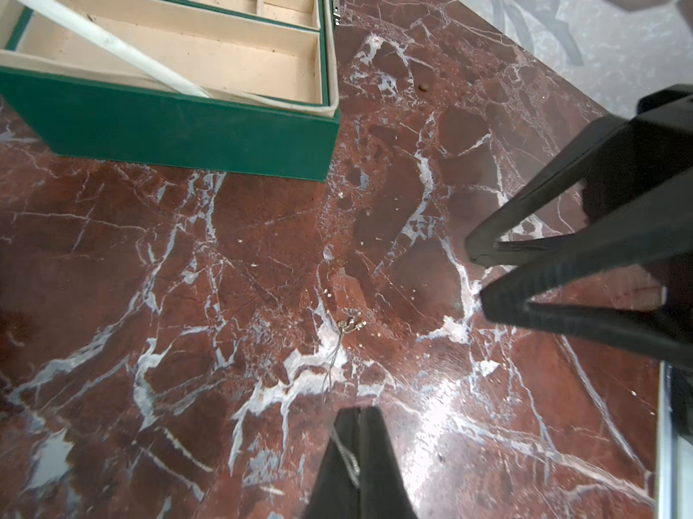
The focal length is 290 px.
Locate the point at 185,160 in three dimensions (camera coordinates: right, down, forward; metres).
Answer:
(-0.108, -0.063, 0.201)

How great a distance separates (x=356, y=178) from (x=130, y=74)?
0.150 meters

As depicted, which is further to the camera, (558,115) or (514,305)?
(558,115)

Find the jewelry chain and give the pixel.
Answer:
(339, 348)

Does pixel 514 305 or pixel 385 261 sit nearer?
pixel 514 305

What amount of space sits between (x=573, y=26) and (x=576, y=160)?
1.432 ft

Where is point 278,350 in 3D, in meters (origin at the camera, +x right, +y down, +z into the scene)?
(-0.041, 0.052, 0.180)

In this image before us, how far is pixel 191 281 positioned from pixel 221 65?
135 mm

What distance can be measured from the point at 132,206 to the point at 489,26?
460mm

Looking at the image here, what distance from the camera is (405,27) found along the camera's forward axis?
13.11 inches

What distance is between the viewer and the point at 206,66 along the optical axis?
0.193 meters

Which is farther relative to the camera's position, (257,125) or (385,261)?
(385,261)

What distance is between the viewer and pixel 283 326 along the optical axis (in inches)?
7.32

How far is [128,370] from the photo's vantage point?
0.526 feet

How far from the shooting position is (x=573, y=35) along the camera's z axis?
15.73 inches

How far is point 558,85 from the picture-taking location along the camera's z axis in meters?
0.370

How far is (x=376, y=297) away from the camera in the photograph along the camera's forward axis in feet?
0.680

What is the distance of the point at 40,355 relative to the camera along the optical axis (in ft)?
0.506
